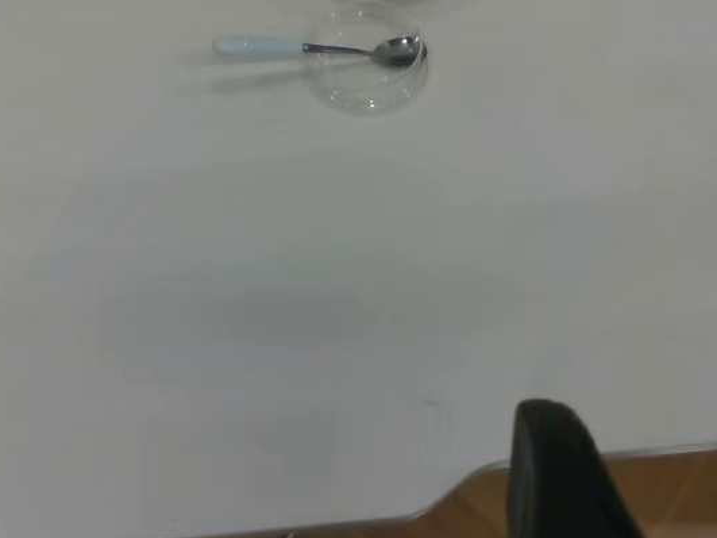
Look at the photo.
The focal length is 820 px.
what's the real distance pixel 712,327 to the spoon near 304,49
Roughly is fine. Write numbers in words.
Thirty-two centimetres

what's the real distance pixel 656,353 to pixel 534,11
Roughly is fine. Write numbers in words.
Twenty-six centimetres

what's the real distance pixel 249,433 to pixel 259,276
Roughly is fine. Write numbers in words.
Ten centimetres

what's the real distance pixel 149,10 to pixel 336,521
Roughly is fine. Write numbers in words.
Thirty-eight centimetres

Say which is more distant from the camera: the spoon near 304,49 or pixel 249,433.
The spoon near 304,49

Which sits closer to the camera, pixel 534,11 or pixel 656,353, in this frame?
Pixel 656,353

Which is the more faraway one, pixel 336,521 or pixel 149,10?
Pixel 149,10

